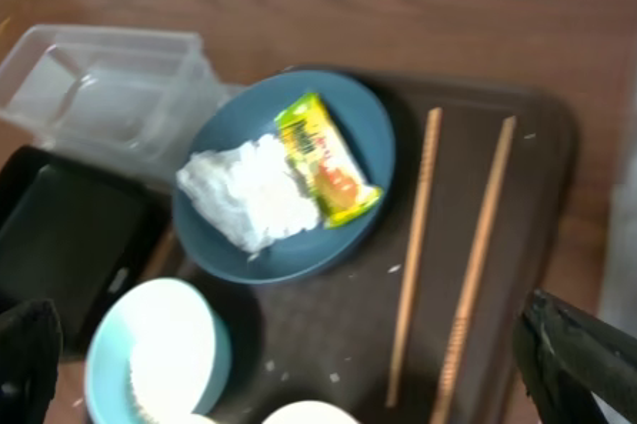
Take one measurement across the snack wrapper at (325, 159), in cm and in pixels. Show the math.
Actual size ≈ 4.6 cm
Endpoints: (302, 175), (346, 145)
Size in the image = √((346 - 302)² + (175 - 145)²) = 53 px
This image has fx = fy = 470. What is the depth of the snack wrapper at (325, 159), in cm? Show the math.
Distance from the camera = focal length × actual size / size in the image = 470 × 4.6 / 53 = 40.8 cm
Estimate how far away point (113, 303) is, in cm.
43.6
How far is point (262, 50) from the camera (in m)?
0.552
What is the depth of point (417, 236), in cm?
35.6
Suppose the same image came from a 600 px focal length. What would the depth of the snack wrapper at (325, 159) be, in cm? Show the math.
Distance from the camera = focal length × actual size / size in the image = 600 × 4.6 / 53 = 52.1 cm
